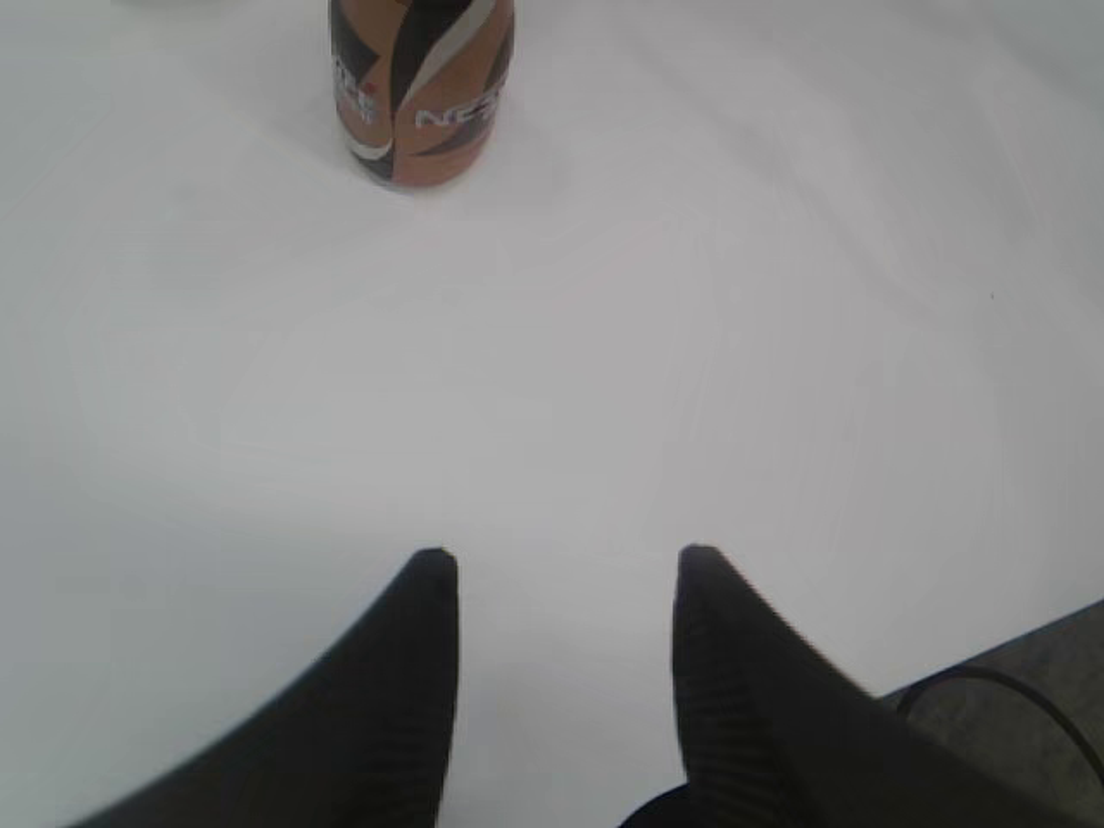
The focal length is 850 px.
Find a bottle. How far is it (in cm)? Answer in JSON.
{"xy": [420, 64], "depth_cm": 24.6}
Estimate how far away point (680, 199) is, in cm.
35.3
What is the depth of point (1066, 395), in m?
0.377
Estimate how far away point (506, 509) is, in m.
0.315
